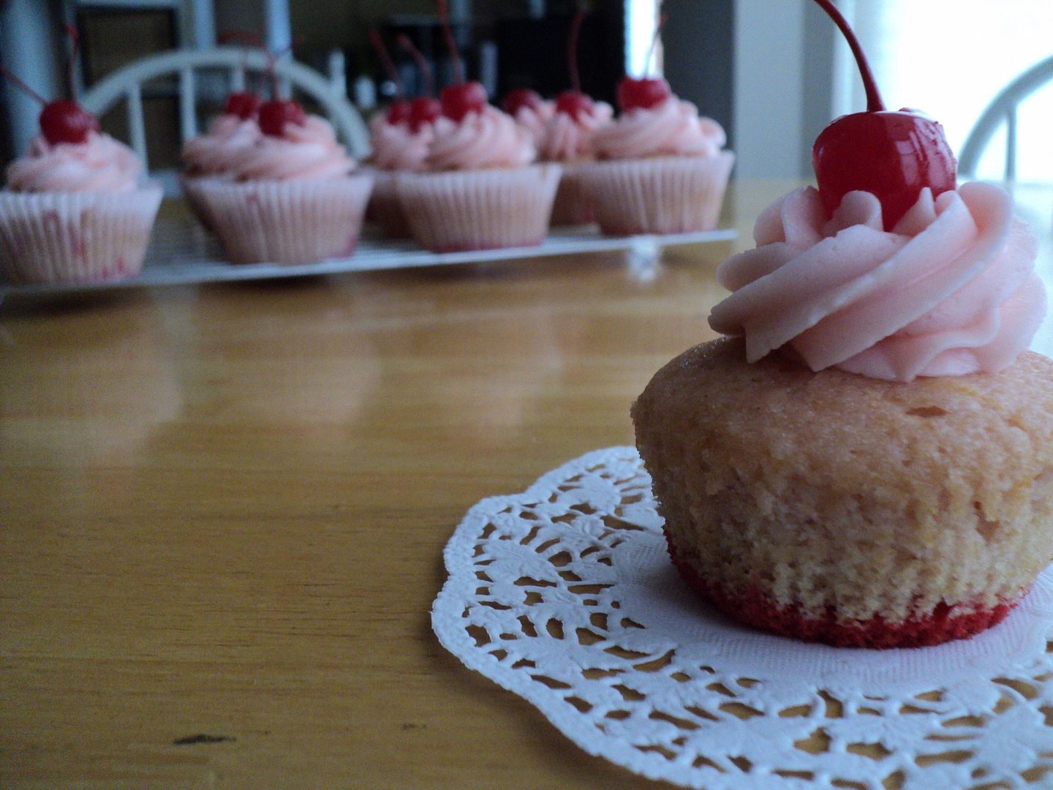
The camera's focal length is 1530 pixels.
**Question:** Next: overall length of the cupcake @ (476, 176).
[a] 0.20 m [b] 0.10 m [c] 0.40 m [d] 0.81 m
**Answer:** [b]

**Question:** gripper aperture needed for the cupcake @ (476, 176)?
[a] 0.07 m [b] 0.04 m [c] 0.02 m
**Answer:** [a]

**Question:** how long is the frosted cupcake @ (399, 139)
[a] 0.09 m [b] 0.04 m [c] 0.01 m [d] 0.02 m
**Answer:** [a]

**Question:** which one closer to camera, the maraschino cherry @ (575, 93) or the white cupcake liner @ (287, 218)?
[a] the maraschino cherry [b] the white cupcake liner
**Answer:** [b]

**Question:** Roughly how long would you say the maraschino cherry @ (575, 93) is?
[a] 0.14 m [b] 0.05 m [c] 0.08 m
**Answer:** [b]

